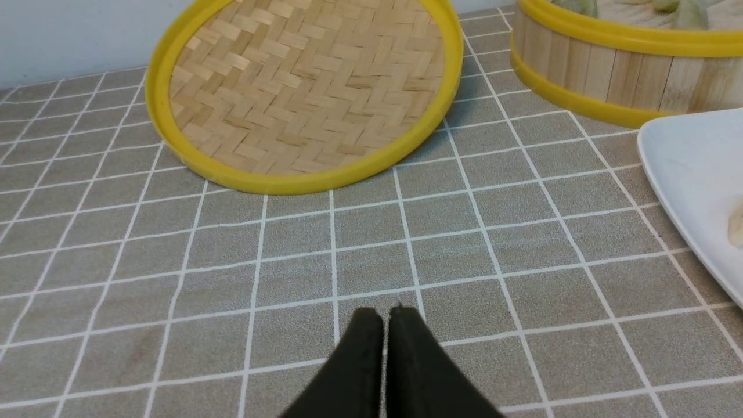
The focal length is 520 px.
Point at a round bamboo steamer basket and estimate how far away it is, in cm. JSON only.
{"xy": [628, 74], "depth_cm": 37.0}
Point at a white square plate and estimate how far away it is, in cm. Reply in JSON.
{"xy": [689, 144], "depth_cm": 34.8}
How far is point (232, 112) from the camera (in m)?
0.438
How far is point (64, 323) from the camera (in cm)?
31.1
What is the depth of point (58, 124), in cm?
50.1
